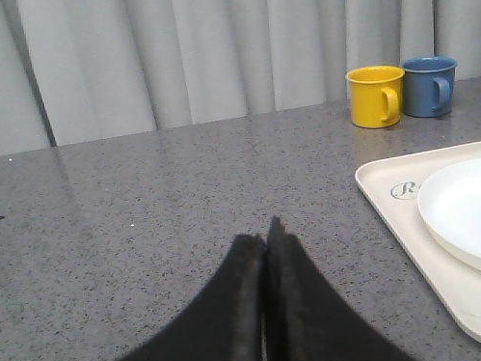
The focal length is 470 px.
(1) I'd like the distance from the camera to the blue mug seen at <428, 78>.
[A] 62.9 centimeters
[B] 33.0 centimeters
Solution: A
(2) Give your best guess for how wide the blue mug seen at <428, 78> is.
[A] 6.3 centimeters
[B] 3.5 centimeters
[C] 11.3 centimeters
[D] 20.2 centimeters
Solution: A
